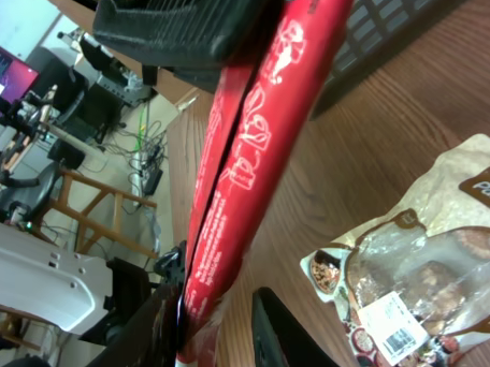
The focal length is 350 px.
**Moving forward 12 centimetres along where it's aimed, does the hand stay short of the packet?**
yep

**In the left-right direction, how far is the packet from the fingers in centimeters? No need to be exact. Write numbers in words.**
nineteen centimetres right

